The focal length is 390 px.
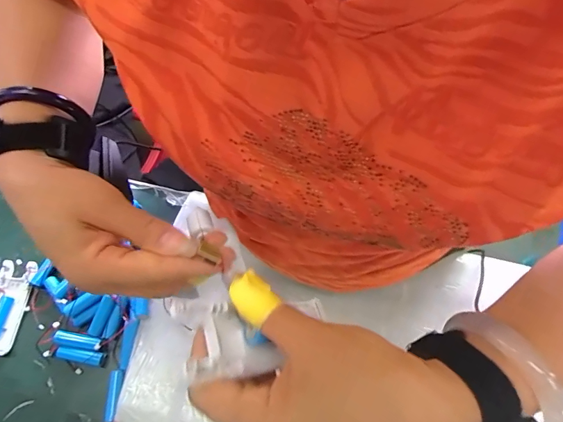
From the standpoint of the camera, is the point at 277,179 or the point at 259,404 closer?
the point at 259,404

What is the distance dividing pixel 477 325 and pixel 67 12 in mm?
362

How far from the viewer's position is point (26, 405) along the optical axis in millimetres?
412

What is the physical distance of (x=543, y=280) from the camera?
246mm

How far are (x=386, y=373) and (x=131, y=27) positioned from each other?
0.705ft

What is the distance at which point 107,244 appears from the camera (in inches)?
9.21

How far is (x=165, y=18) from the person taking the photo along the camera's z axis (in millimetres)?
192

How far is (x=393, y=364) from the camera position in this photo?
7.80 inches

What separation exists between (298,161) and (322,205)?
0.03 meters

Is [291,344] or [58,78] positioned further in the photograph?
[58,78]

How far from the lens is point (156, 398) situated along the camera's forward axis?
1.294ft

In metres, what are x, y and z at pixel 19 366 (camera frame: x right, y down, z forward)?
(-0.285, 0.170, 0.429)

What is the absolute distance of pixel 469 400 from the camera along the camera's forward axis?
0.18 m

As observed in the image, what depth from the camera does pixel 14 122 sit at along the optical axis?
0.843ft

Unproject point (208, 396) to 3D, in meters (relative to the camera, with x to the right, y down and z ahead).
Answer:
(-0.034, 0.088, 0.186)

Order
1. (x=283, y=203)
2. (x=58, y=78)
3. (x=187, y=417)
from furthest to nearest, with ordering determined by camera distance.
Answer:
(x=187, y=417) > (x=58, y=78) > (x=283, y=203)

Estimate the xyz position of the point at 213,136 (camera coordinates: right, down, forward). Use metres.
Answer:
(-0.039, -0.043, 0.225)

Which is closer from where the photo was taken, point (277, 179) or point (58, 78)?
point (277, 179)

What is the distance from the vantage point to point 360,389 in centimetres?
19.3

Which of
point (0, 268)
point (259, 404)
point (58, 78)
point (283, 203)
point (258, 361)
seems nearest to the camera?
point (259, 404)

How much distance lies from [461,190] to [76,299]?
0.41 m

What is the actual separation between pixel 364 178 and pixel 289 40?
0.271ft

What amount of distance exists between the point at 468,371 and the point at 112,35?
0.26 metres
